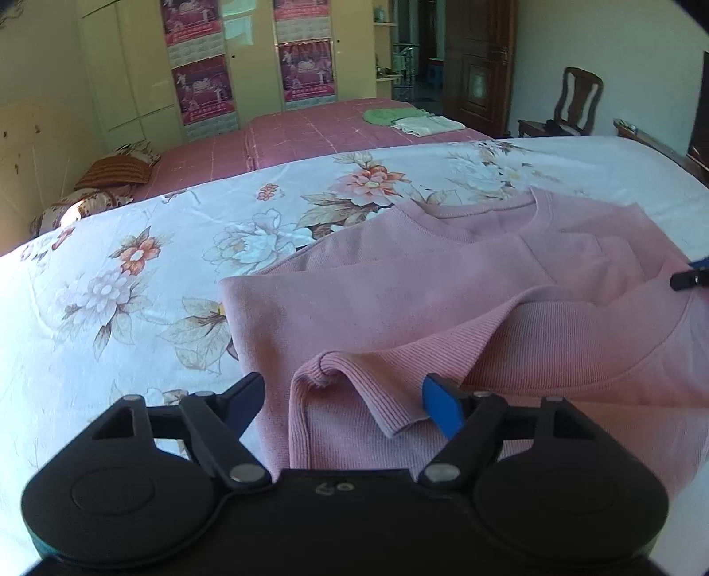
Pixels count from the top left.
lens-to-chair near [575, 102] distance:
1.8 m.
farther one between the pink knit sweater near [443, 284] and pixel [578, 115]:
Pixel [578, 115].
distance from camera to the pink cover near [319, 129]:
1.4 m.
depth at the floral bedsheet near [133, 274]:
0.3 m.
